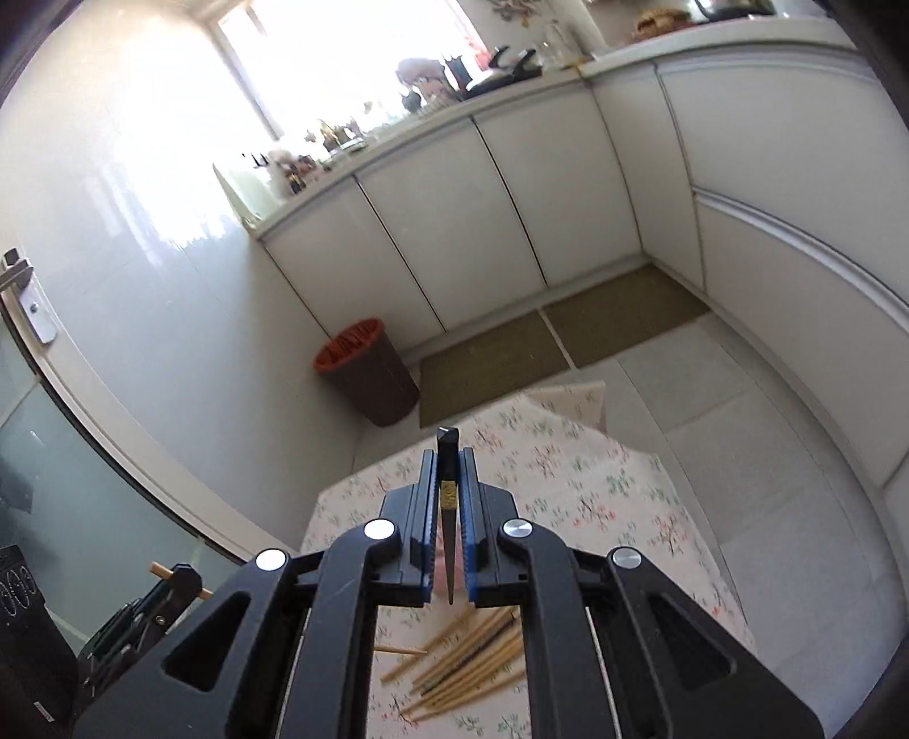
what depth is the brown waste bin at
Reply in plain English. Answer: The brown waste bin sits about 100 cm away.
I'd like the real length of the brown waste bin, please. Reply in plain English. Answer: I'd put the brown waste bin at 36 cm.
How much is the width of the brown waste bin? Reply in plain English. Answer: Close to 21 cm.
